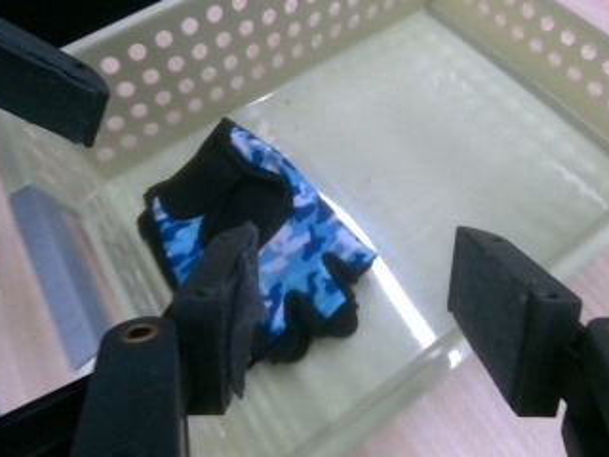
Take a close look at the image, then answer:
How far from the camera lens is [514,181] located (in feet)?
0.765

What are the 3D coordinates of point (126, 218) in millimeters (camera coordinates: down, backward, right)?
(-6, -246, -105)

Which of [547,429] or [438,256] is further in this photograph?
[438,256]

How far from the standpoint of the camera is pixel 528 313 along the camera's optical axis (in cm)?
6.9

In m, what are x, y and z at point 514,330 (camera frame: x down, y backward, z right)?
(0.018, -0.072, 0.037)

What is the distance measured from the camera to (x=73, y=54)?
197 mm

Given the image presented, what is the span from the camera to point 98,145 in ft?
0.780

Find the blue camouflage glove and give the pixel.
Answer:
(261,233)

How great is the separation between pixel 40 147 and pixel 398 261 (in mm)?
186

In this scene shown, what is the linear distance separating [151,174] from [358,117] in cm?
13.5

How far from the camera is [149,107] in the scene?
23.8cm

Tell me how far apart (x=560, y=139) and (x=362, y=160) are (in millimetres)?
119

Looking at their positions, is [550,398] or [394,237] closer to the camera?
[550,398]

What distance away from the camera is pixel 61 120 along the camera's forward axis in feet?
0.432

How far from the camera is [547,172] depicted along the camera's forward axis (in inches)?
9.19

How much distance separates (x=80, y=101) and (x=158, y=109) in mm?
120

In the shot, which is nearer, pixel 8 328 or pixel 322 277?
pixel 322 277

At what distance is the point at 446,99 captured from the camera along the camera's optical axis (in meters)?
0.262
